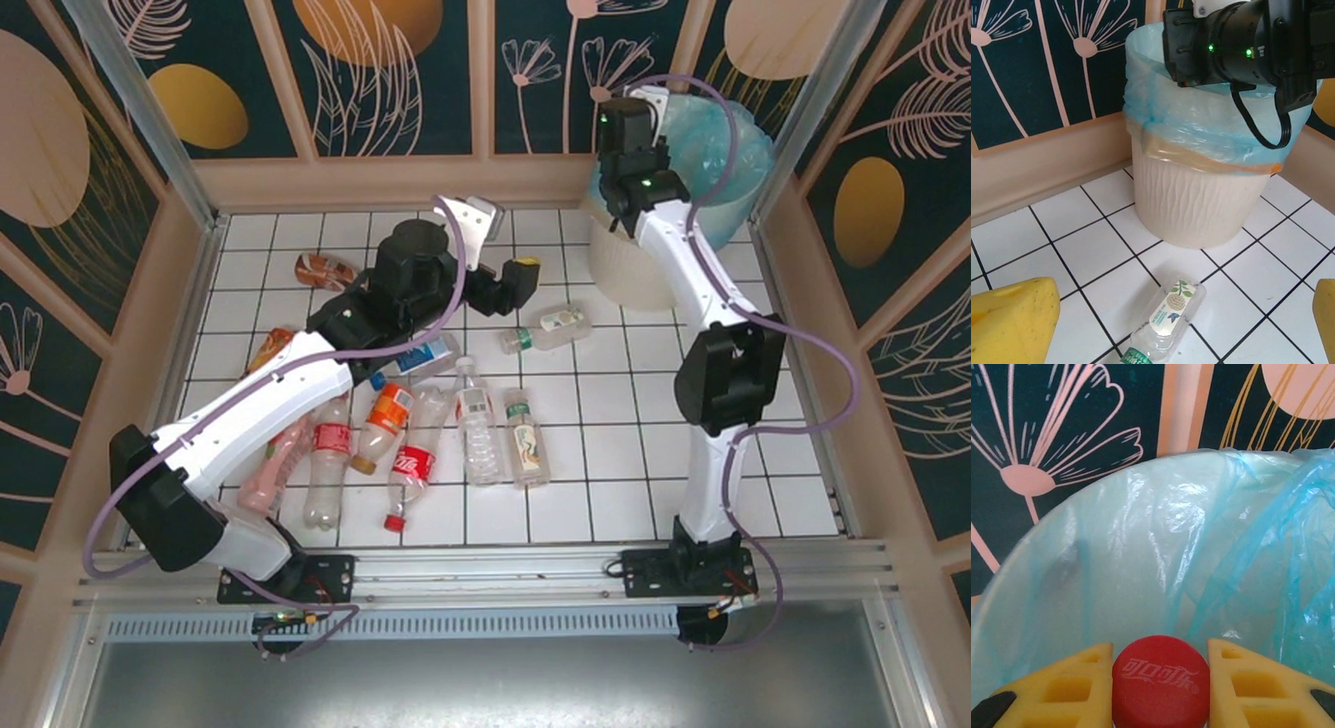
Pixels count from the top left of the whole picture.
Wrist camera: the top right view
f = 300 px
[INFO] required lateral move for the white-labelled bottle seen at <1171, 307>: Left
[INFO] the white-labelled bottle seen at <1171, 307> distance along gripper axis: 20.2 centimeters
